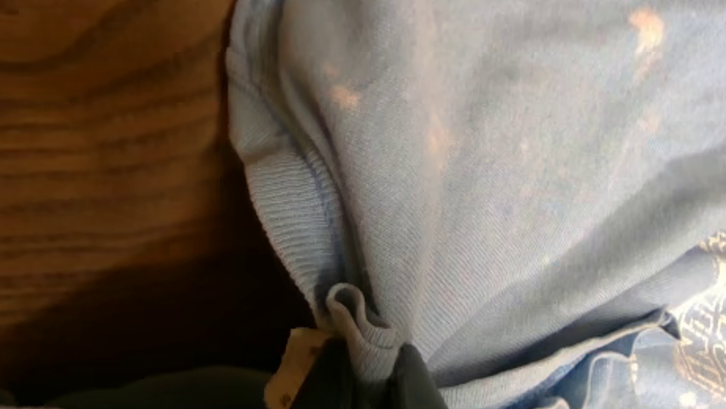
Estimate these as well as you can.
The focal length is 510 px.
The photo places point [718, 375] at a depth of 18.8cm.
The shirt at [528, 106] has a depth from the camera of 15.8cm.
Seen from the camera, point [266, 165] lies at a depth of 13.4cm.
Taking depth into account, the shirt at [528, 106] and point [142, 243] are 12.3cm apart.
Point [82, 175] has a depth from the camera of 13.9cm.
A string stretched from point [266, 165] to point [718, 375] would measure 18.3cm.
In camera coordinates, point [607, 13] has a depth of 15.8cm.
From where the picture was taken, point [514, 176] is about 15.9cm away.
